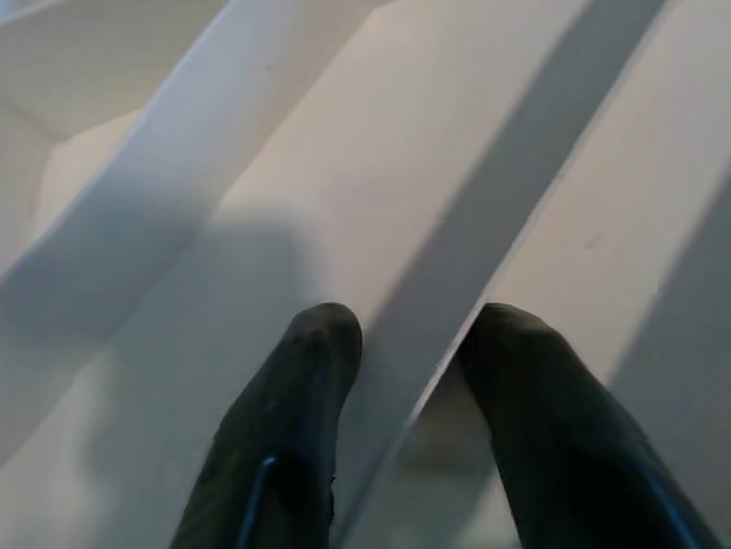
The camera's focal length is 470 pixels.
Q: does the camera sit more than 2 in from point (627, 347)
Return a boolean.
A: True
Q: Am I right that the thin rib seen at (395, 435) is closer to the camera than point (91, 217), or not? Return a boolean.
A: True
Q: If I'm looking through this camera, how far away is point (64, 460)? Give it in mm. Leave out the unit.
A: 123
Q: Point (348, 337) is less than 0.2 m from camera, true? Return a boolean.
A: True
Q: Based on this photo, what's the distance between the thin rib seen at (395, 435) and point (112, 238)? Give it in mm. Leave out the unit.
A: 92
